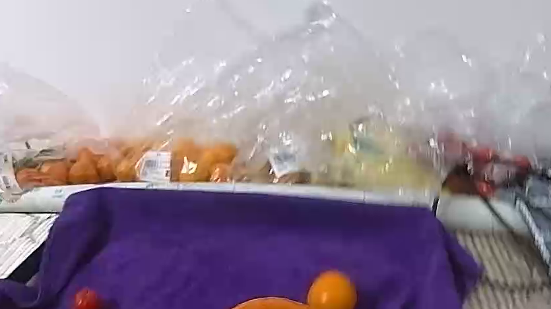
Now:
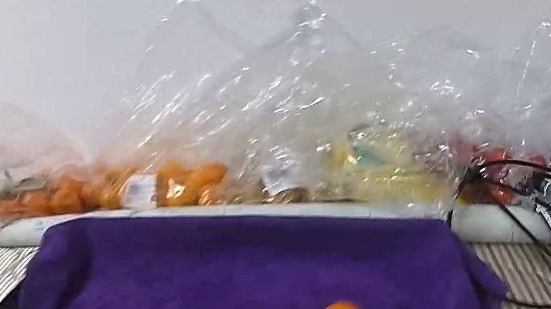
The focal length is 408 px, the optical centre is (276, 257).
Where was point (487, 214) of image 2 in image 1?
[470, 205]
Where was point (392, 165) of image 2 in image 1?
[387, 156]
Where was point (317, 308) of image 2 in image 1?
[313, 274]
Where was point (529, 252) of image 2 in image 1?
[506, 241]
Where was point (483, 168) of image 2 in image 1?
[470, 164]
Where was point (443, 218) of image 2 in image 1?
[429, 206]
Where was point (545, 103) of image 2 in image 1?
[534, 109]
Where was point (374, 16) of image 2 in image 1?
[381, 18]
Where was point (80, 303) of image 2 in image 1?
[98, 263]
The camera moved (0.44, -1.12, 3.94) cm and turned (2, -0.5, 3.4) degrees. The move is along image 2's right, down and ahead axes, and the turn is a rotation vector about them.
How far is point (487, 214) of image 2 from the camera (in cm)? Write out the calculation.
Match in image 1: (470, 205)
Lens distortion: too large to triangulate
Estimated depth ≈ 30.8 cm
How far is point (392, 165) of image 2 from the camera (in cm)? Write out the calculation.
Match in image 1: (387, 156)
Lens distortion: too large to triangulate
Estimated depth ≈ 31.5 cm
